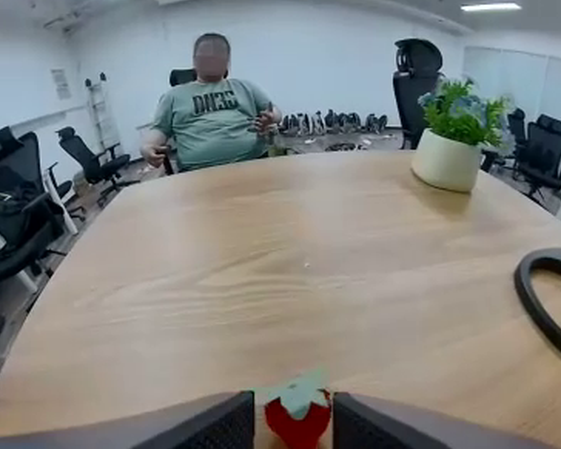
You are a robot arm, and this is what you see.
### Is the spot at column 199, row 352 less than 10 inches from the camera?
Yep.

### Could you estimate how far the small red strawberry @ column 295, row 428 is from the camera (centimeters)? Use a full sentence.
The camera is separated from the small red strawberry @ column 295, row 428 by 8.4 centimeters.

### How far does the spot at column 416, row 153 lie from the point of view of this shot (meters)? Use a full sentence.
The spot at column 416, row 153 sits 0.388 meters from the camera.

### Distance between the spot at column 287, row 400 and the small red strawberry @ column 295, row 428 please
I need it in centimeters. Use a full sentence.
Measured point to point, the spot at column 287, row 400 and the small red strawberry @ column 295, row 428 are 1.7 centimeters apart.

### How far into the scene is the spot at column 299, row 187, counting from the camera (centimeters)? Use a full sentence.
Seen from the camera, the spot at column 299, row 187 lies at a depth of 35.9 centimeters.

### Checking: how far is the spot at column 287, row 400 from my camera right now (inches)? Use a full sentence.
Seen from the camera, the spot at column 287, row 400 lies at a depth of 3.4 inches.

